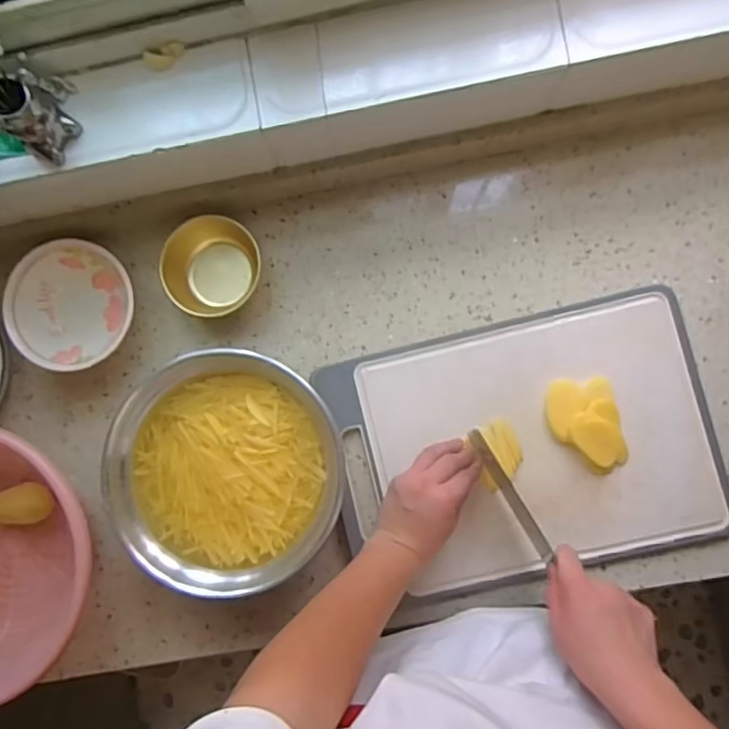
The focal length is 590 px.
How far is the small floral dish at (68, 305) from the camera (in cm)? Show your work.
Edges: (1, 306), (134, 306)
Physical size ≈ 15.8 cm
Size in pixels = 134 − 1 = 133 px
Depth = focal length × physical size / size in pixels = 590 × 15.8 / 133 = 70.1 cm
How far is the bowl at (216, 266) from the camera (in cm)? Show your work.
Edges: (210, 214), (210, 318)
Physical size ≈ 12.3 cm
Size in pixels = 318 − 214 = 104 px
Depth = focal length × physical size / size in pixels = 590 × 12.3 / 104 = 69.8 cm
